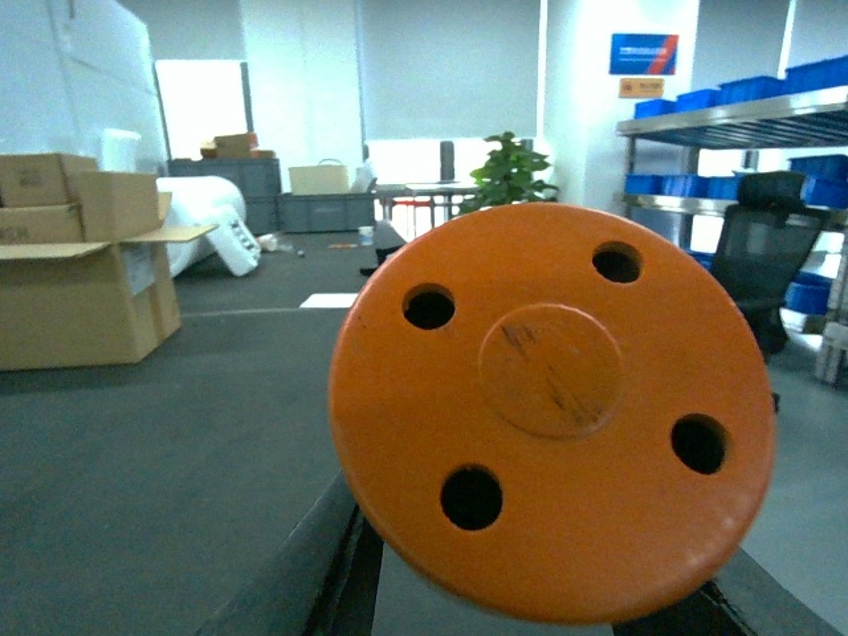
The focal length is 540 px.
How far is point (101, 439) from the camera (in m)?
0.793
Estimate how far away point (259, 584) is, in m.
0.068
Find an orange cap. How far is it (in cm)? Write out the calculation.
Position in the image: (551, 411)
Edges: (461, 595), (644, 228)
Size in the image = √((644 − 461)² + (595 − 228)²) = 410 px
Real size ≈ 5.5 cm
Distance from the camera = focal length × real size / size in the image = 540 × 5.5 / 410 = 7.2 cm
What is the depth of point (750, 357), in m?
0.071
